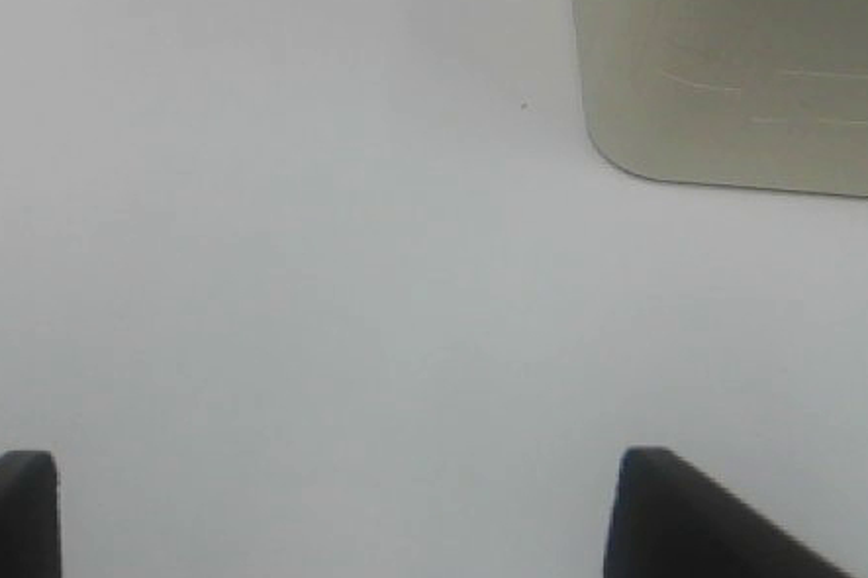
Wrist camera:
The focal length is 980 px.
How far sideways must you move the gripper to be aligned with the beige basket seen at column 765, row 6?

The arm's lateral step to align the jaws with the beige basket seen at column 765, row 6 is 14.8 centimetres to the right.

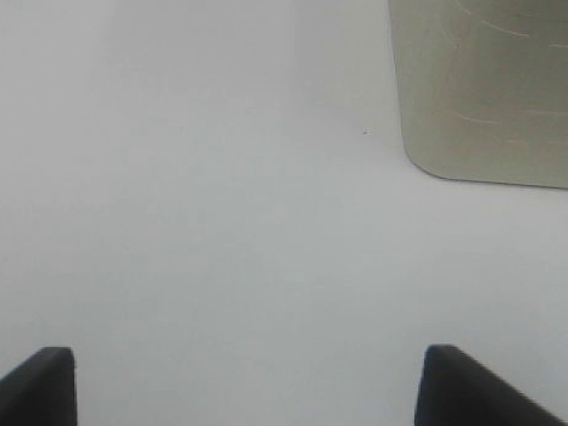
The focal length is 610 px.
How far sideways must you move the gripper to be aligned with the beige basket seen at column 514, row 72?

The arm's lateral step to align the jaws with the beige basket seen at column 514, row 72 is 14.8 centimetres to the right.

